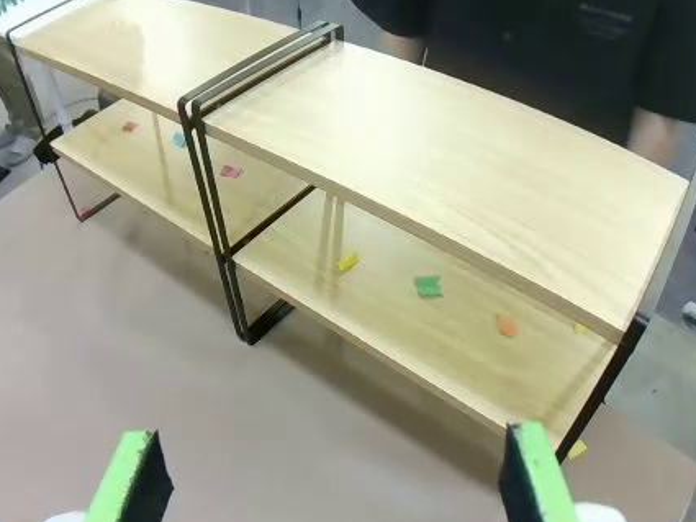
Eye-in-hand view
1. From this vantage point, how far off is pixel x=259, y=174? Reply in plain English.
I'd estimate 742 mm.
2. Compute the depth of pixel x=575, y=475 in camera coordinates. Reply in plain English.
It's 610 mm away.
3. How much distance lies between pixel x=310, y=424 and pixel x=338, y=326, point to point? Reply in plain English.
Straight line: 164 mm.
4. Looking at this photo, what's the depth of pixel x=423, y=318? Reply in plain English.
It's 582 mm away.
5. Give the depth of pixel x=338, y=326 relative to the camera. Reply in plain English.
Pixel x=338, y=326 sits about 578 mm away.
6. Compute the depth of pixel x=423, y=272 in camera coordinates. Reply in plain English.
623 mm.
